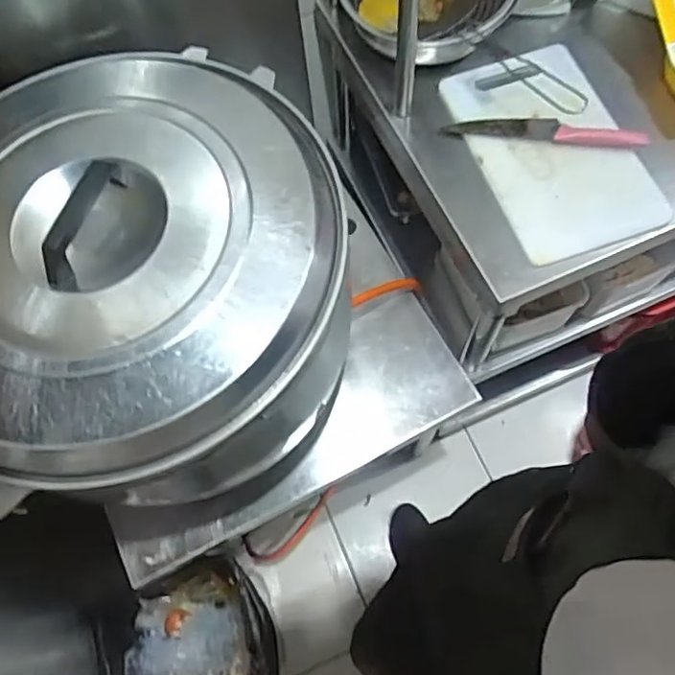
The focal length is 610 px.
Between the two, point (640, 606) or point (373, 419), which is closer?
point (640, 606)

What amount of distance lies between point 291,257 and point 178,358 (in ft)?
0.48

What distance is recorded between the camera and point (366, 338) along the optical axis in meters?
1.03

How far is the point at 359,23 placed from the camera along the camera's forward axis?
0.89 metres

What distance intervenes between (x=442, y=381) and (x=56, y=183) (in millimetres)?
637

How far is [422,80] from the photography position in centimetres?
90.3

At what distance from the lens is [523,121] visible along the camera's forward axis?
0.86 meters

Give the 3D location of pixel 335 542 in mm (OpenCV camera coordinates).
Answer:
(-6, 507, 1509)

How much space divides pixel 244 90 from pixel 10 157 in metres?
0.27

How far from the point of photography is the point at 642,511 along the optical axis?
0.28 m

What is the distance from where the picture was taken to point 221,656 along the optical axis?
1.14 meters

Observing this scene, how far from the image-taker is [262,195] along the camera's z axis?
628 millimetres

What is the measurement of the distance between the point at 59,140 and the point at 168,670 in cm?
93.2

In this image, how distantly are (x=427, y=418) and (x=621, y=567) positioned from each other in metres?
0.71

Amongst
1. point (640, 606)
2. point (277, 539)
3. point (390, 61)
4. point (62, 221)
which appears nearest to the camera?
point (640, 606)

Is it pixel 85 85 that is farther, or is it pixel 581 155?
pixel 581 155

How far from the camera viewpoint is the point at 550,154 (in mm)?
833

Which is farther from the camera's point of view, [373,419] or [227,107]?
[373,419]

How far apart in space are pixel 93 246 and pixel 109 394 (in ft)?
0.52

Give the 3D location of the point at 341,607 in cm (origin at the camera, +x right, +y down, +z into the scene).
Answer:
(1.0, 65.1, 147.1)

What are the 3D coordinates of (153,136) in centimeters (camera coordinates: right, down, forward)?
(-20.5, -22.4, 68.1)

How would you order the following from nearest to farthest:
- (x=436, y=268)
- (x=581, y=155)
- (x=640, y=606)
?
(x=640, y=606) < (x=581, y=155) < (x=436, y=268)

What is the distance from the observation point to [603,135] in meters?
0.84
